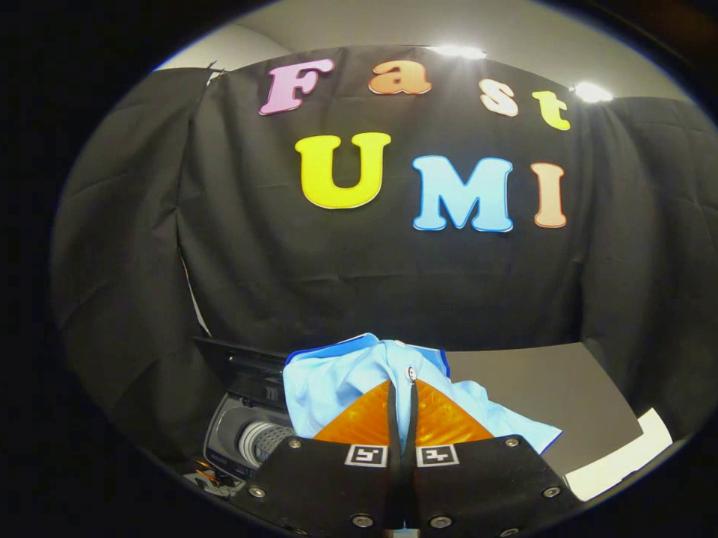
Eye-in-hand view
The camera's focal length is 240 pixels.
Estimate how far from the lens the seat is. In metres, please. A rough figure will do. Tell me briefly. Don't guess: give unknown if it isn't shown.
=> unknown
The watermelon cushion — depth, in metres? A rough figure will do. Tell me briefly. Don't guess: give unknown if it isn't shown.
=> unknown
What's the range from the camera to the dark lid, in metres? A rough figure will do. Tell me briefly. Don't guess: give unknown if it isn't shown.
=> It's 0.43 m away.
